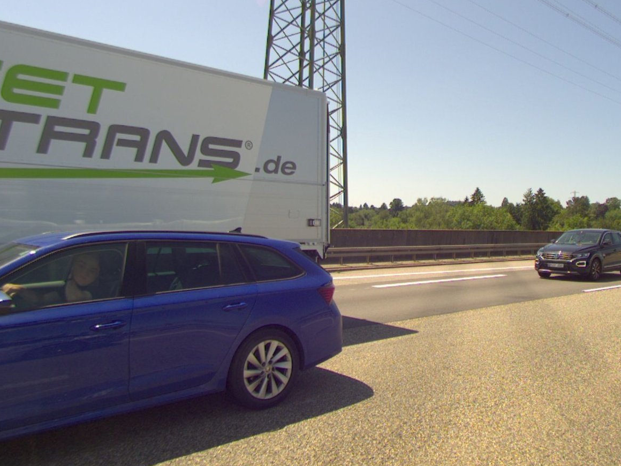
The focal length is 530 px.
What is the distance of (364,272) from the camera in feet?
58.5

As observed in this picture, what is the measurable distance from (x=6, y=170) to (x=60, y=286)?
110 inches

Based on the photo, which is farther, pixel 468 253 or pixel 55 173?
pixel 468 253

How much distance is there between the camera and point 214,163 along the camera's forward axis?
7562 mm

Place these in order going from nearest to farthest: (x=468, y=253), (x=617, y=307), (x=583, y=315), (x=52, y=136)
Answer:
(x=52, y=136) → (x=583, y=315) → (x=617, y=307) → (x=468, y=253)

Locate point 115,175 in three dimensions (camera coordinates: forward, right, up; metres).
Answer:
(6.76, -2.38, 0.68)

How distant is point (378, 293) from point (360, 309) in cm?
226

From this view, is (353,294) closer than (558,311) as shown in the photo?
No

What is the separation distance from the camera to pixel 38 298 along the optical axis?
3.87 meters

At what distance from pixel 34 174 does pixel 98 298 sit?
3236mm

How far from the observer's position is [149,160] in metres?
7.03

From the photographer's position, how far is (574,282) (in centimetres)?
1436

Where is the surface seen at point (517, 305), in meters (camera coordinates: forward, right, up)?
(10.02, 4.02, -1.35)

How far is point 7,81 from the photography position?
6.10 meters

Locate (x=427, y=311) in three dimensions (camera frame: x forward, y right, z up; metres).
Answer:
(9.41, 2.11, -1.36)

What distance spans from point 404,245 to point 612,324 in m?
14.8

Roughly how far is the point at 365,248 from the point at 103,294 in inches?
640

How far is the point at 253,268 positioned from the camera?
15.1 feet

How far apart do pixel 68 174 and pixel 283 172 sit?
3.03m

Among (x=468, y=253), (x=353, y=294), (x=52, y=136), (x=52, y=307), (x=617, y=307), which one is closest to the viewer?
(x=52, y=307)

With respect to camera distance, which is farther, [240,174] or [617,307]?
[617,307]

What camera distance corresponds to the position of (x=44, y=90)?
629 cm

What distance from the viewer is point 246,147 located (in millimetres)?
7924
